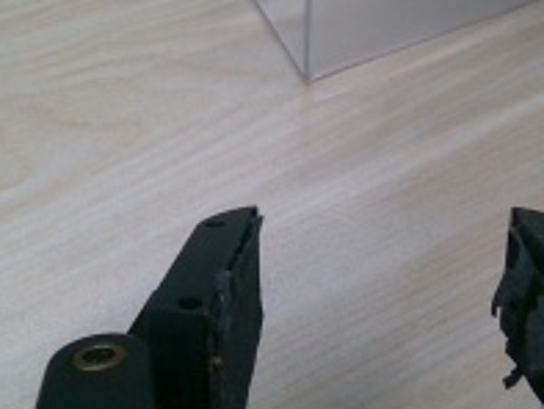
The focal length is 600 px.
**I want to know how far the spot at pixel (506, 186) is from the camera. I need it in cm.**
approximately 15.9 centimeters

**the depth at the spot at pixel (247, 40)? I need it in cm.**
approximately 18.8 centimeters

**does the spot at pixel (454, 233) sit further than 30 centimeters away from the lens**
no

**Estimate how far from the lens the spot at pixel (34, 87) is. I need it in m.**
approximately 0.182 meters

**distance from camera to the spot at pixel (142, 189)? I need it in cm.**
approximately 16.3 centimeters

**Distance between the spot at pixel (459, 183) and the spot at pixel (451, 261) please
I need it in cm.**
approximately 2.4 centimeters

